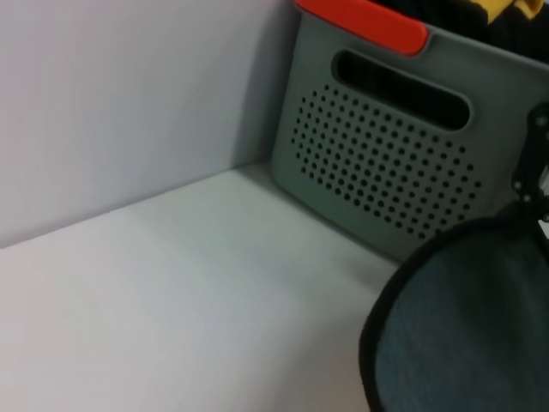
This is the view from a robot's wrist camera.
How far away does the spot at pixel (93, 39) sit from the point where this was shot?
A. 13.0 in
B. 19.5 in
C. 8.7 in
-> A.
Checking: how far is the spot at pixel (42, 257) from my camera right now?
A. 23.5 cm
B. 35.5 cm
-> B.
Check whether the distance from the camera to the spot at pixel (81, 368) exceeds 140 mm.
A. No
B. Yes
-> B.
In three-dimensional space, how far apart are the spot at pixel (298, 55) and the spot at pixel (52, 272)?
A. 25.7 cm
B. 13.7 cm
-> A.
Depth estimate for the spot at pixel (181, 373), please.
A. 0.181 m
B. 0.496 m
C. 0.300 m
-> C.
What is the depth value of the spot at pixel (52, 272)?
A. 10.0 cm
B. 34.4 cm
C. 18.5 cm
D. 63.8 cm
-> B.
